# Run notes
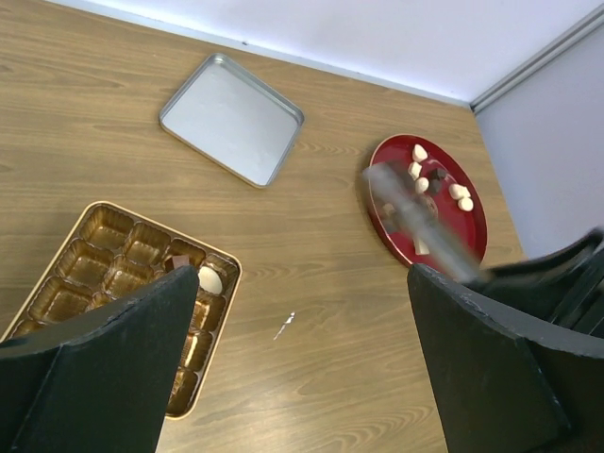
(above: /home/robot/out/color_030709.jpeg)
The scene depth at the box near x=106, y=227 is 0.421 m.
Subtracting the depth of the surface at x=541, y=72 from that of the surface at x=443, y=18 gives -0.156 m.
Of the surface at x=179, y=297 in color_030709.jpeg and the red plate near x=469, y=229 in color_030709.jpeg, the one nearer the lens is the surface at x=179, y=297 in color_030709.jpeg.
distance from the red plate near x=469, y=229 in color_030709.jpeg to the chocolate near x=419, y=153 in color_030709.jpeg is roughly 0.188 m
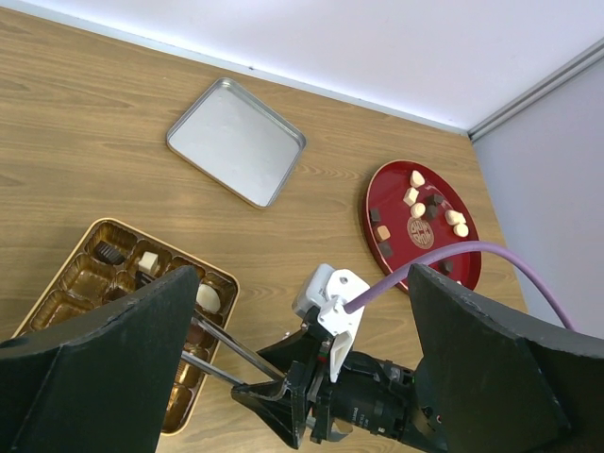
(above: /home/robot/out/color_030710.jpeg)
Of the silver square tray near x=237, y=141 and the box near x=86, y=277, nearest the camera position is the box.
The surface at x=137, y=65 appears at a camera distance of 0.561 m.
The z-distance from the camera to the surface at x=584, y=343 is 0.069 m.
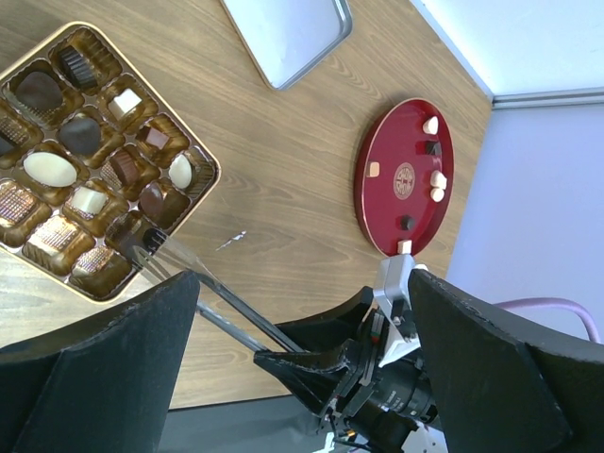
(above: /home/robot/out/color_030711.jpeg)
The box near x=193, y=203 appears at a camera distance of 0.384 m.
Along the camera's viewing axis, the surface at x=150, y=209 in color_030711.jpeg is 0.376 m out.
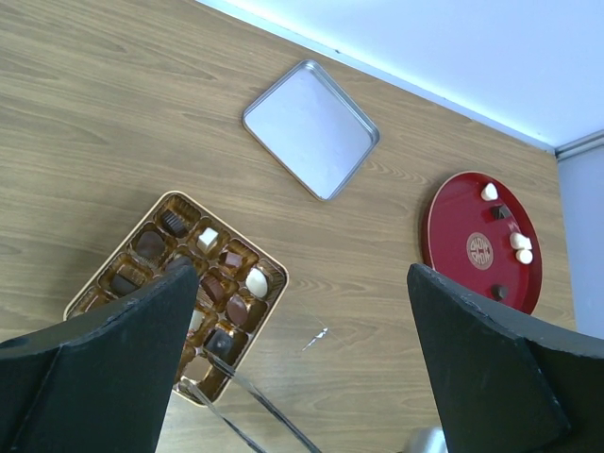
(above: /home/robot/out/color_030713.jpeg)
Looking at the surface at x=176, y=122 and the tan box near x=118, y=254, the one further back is the surface at x=176, y=122.
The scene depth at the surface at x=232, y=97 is 0.545 m.
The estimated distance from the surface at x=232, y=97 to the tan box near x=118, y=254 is 0.286 m.
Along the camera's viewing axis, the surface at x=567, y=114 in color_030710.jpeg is 0.827 m out.
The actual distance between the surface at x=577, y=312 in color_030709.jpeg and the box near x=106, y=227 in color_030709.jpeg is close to 0.470 m.
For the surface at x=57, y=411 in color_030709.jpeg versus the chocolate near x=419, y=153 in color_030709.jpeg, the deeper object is the chocolate near x=419, y=153 in color_030709.jpeg.
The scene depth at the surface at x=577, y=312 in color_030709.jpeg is 0.294 m.
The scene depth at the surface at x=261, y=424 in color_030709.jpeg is 0.438 m.
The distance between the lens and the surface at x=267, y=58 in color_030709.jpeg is 0.660 m.
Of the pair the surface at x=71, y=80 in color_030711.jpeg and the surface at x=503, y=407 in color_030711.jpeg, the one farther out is the surface at x=71, y=80 in color_030711.jpeg.
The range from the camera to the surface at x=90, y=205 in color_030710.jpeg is 0.454 m.
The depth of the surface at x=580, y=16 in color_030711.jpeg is 0.621 m.
